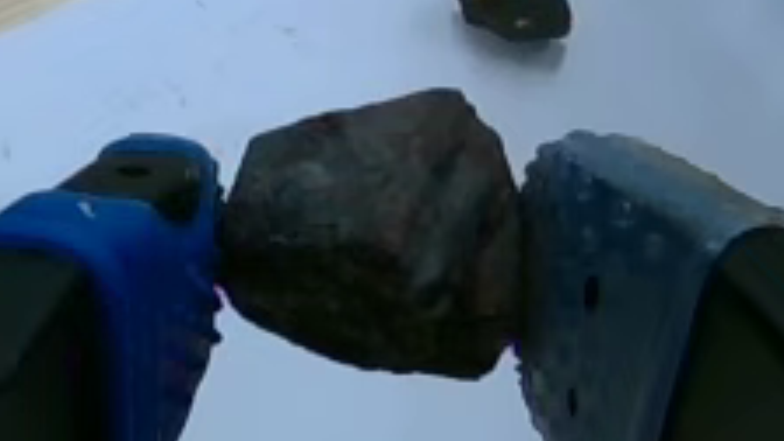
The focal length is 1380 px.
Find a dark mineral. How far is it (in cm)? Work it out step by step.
Position in the image: (369, 229)
Opposite edges: (222, 234), (519, 234)
Size in the image = 519 - 222 = 297 px
True size ~ 3.0 cm
Distance = focal length * true size / size in the image = 1380 * 3.0 / 297 = 13.9 cm
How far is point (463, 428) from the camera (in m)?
0.31
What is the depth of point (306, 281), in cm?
13.5
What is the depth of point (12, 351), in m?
0.10
